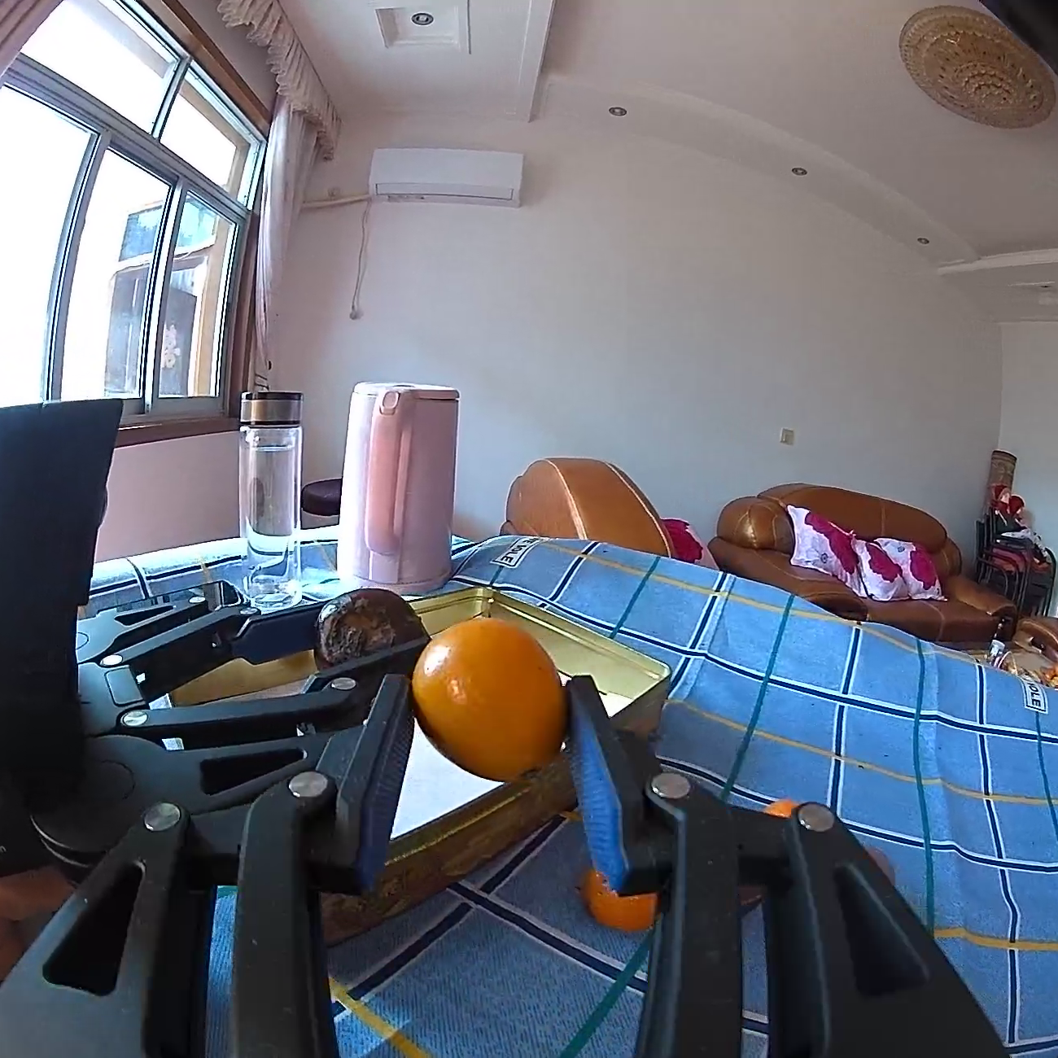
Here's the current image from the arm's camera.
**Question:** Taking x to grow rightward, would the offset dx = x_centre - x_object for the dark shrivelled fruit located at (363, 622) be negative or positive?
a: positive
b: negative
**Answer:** a

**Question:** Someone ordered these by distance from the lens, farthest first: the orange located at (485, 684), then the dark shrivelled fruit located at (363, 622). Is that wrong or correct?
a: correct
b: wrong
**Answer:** b

